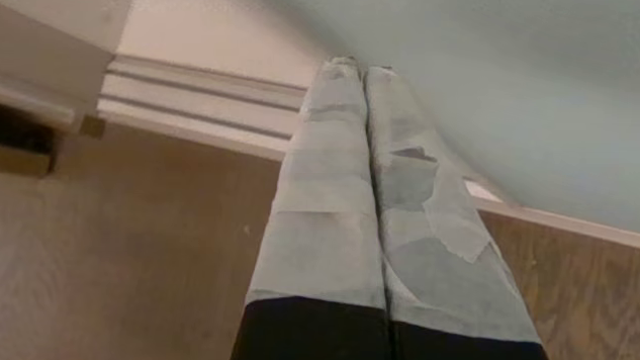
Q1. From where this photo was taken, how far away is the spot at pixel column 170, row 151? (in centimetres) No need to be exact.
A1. Maybe 110 centimetres.

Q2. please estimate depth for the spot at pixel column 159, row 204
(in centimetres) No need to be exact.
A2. It's roughly 109 centimetres from the lens.

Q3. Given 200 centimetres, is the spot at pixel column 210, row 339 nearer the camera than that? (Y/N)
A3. Y

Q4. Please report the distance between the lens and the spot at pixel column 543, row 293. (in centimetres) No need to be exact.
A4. I'd say 87 centimetres.

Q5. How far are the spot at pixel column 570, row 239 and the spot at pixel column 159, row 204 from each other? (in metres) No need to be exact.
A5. Around 0.64 metres, point to point.

